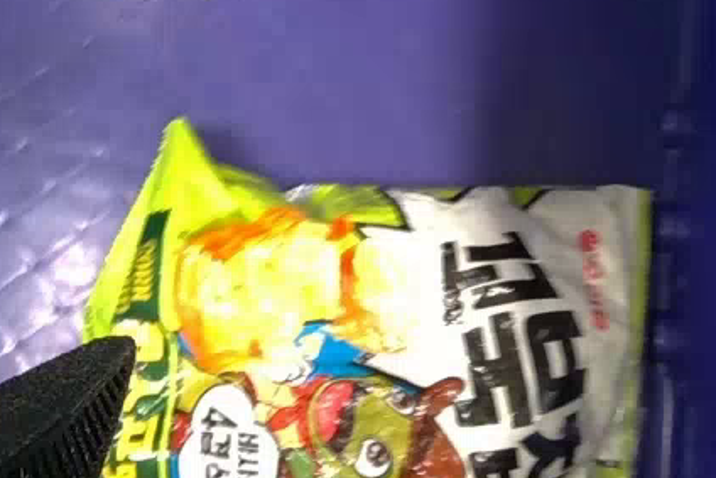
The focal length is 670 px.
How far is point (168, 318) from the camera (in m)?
0.259
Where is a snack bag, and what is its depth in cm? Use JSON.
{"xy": [399, 365], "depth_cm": 25.3}
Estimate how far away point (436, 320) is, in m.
0.258
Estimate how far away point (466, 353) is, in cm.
25.7
